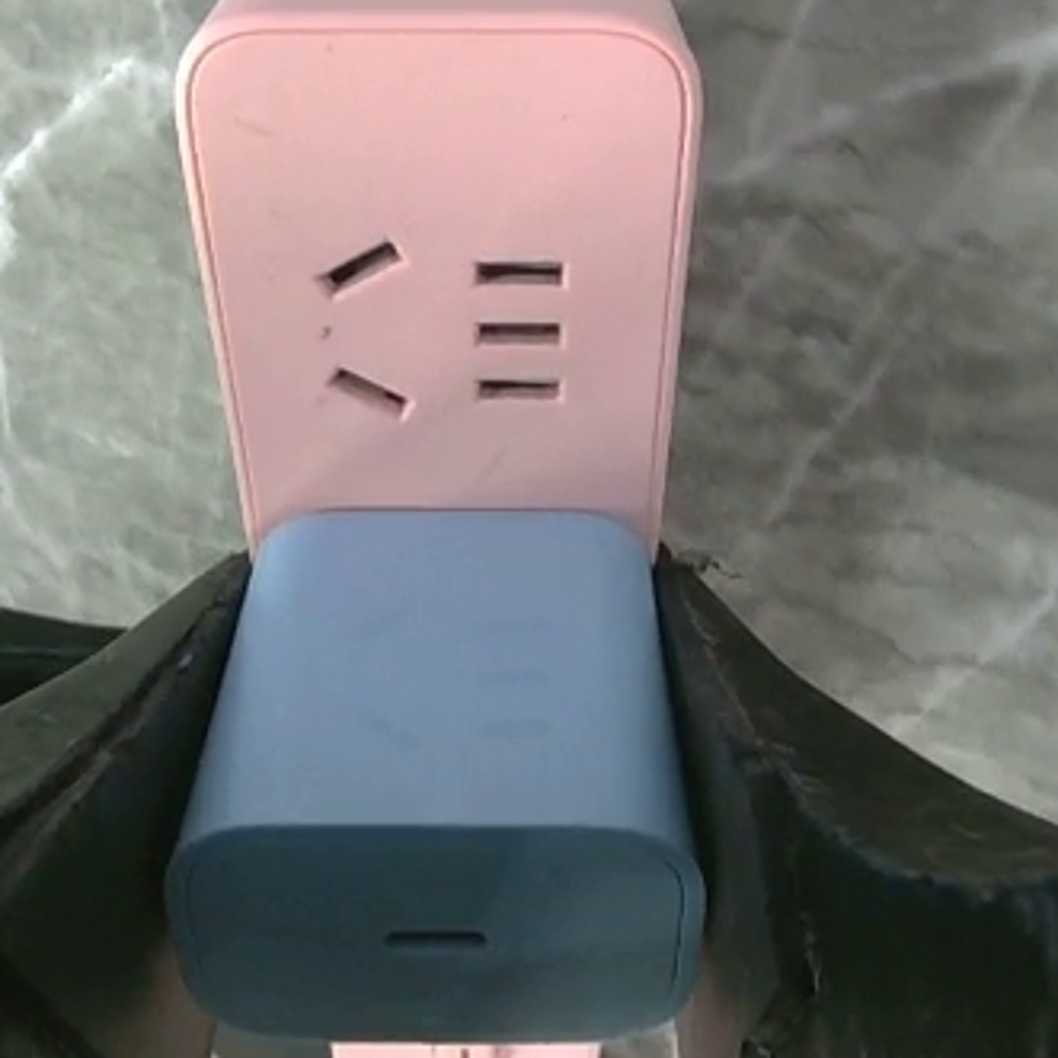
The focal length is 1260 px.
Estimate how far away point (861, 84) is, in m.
0.14
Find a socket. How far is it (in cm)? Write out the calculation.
Position in the image: (442, 132)
Endpoints: (199, 242), (685, 242)
Apparent size = 685 − 199 = 486 px
Real size ≈ 4.3 cm
Distance from the camera = focal length × real size / apparent size = 1260 × 4.3 / 486 = 11.1 cm
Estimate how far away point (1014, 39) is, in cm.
12.7
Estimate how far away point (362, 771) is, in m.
0.10
